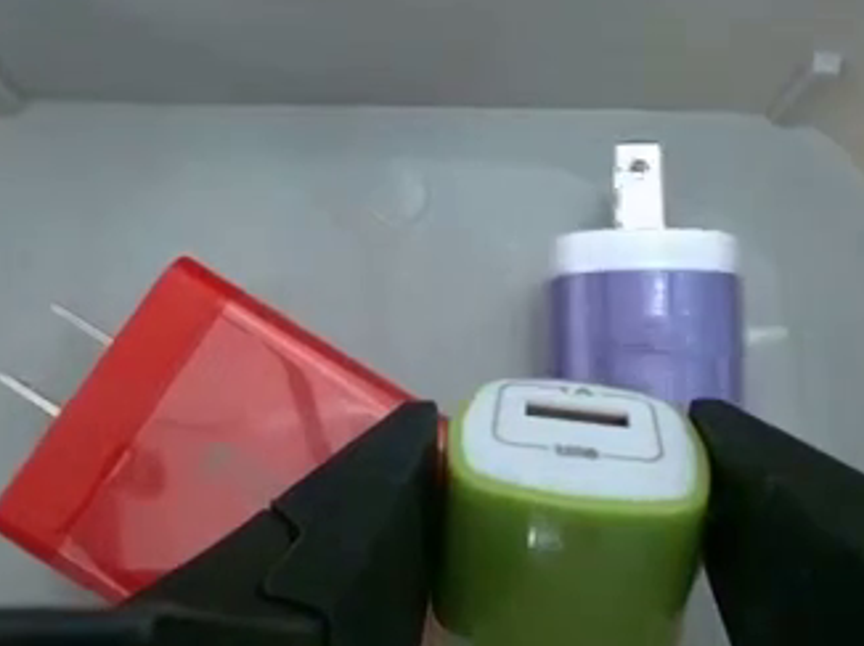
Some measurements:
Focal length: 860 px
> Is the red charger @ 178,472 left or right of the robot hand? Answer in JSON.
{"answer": "left"}
